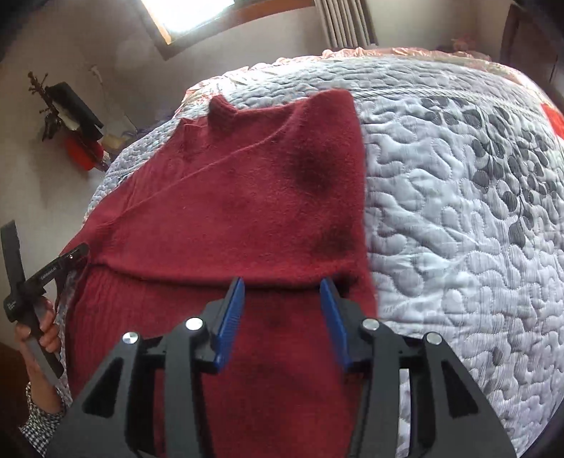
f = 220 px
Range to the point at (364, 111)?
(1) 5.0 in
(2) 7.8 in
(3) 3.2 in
(2)
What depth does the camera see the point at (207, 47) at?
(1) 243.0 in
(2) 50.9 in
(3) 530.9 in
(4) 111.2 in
(2)
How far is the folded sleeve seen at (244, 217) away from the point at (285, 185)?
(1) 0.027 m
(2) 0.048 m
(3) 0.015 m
(2)
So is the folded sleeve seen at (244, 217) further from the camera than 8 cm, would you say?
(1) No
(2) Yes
(2)
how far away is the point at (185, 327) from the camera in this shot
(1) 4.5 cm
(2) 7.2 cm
(2)
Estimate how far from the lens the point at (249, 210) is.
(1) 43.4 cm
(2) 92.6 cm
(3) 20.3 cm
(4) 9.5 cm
(3)
